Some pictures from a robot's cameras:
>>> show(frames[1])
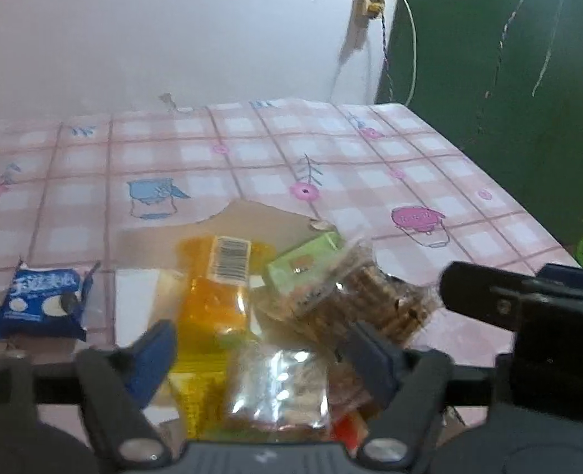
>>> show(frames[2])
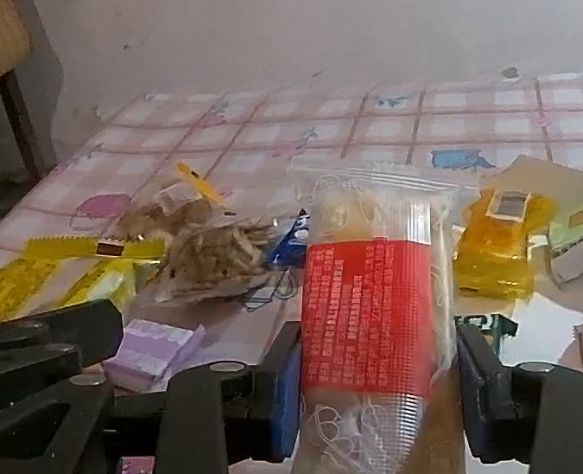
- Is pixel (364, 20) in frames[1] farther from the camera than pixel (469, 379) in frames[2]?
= yes
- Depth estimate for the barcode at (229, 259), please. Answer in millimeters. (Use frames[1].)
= 256
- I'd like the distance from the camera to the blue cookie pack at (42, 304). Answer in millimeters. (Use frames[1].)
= 225
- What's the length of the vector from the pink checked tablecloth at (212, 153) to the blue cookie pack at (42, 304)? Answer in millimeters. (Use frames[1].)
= 270
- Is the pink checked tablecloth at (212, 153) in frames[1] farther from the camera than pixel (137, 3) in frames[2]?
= no
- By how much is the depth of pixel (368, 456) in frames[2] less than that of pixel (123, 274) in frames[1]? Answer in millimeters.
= 169
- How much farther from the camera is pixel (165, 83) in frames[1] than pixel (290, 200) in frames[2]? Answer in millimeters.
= 391
